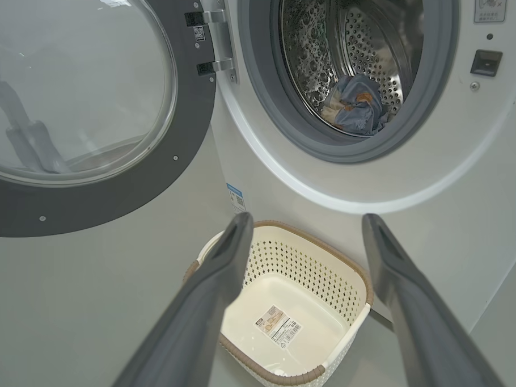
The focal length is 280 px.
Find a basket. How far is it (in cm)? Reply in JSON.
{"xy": [295, 314], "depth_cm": 53.0}
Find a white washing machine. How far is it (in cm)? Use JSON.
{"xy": [89, 79], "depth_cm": 33.4}
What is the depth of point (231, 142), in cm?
54.3
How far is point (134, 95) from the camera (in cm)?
37.4
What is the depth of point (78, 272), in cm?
63.1
